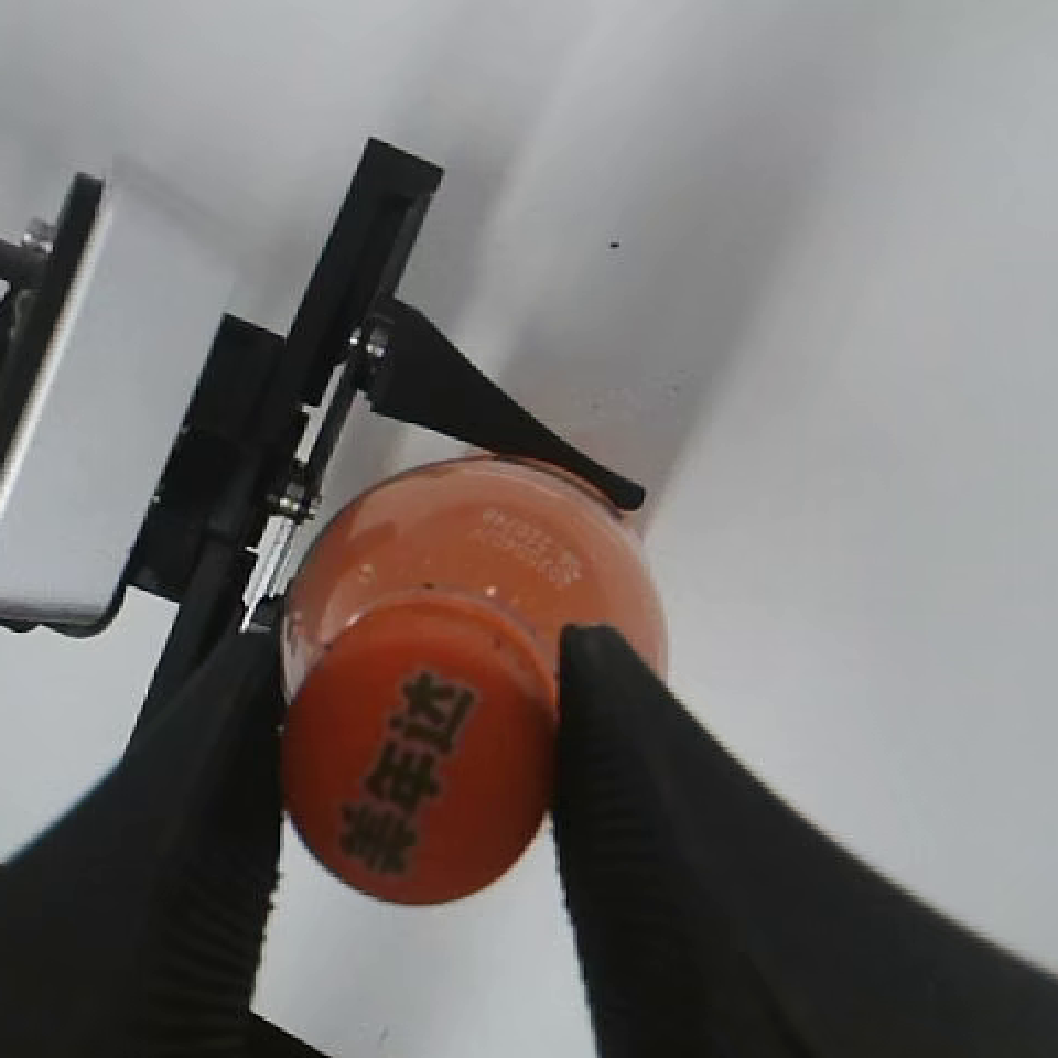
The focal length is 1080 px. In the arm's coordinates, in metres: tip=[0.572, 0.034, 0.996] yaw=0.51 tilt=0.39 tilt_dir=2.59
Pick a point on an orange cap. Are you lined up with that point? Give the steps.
Orange cap: pixel (422, 721)
Where the gripper would land: (424, 715)
Offset right in the picture ≈ 0.001 m
Offset up in the picture ≈ 0.003 m
Picture right, in the arm's axes = (cos(yaw), sin(yaw)) = (cos(0.51), sin(0.51)) = (0.873, 0.488)
Picture up, in the arm's axes = (-sin(yaw), cos(yaw)) = (-0.488, 0.873)
Move = offset right * picture right + offset up * picture up = 0.001 * (0.873, 0.488) + 0.003 * (-0.488, 0.873) = (-0.001, 0.003) m
Target = tip + move = (0.572, 0.034) + (-0.001, 0.003) = (0.571, 0.037) m
Distance to move = sqrt((-0.001)^2 + 0.003^2) = 0.003 m
Lined up (within 0.02 m)? 0.003 < 0.02, so yes
